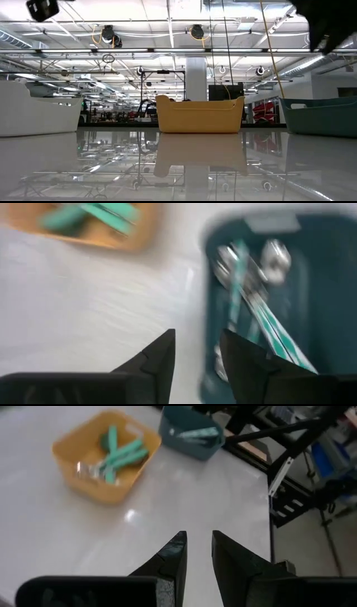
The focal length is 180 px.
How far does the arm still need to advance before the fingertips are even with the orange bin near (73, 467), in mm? 197 mm
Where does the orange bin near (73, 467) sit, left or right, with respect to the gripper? left
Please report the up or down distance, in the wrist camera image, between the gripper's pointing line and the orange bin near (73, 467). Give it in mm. up by 18 mm
